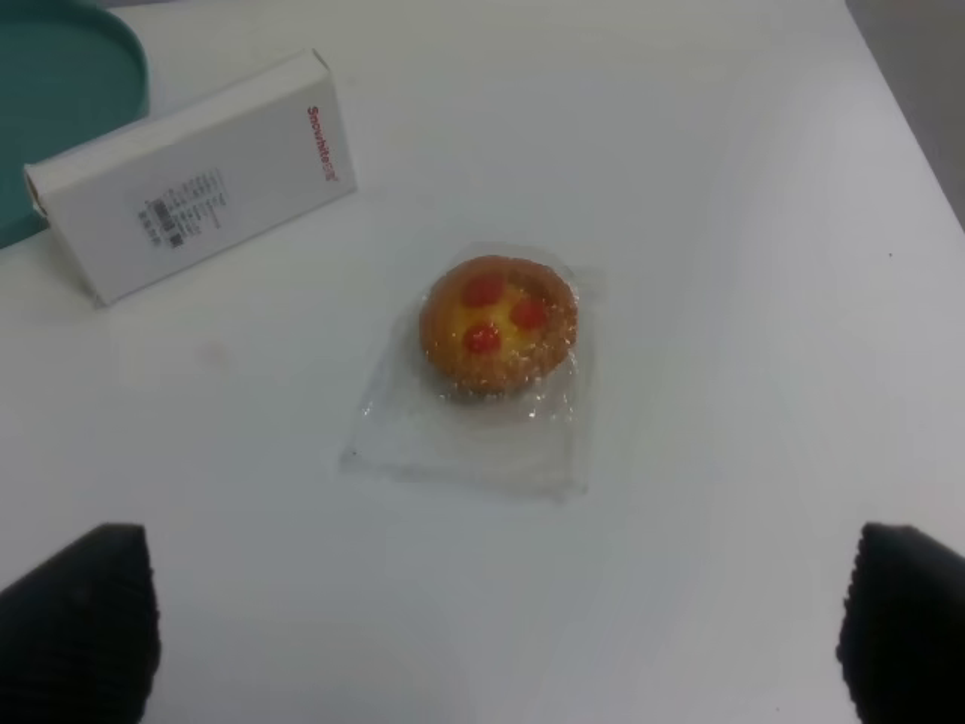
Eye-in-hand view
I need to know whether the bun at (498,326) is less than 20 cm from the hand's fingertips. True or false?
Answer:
false
